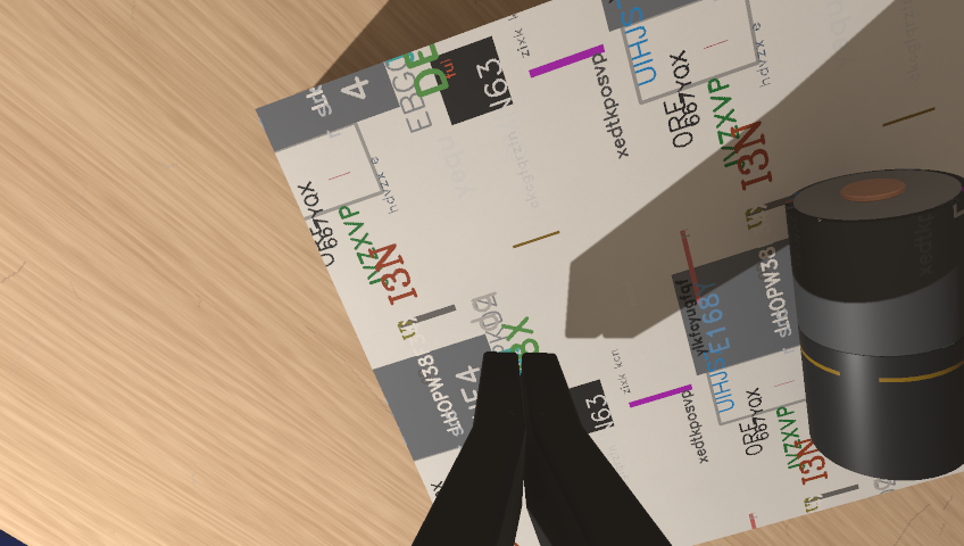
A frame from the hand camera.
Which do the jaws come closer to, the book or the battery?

The book

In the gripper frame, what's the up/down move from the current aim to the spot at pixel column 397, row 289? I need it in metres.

Up 0.019 m

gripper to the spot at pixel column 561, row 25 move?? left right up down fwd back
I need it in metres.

Right 0.008 m, up 0.080 m, forward 0.015 m

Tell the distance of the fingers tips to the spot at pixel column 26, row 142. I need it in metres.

0.148 m

